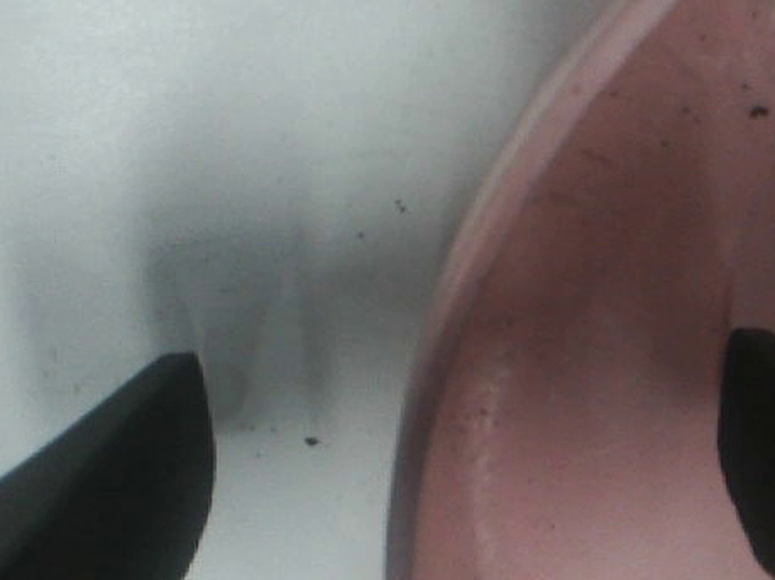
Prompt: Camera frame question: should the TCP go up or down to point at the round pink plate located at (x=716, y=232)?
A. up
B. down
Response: A

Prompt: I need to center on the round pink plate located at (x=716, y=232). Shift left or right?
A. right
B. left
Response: A

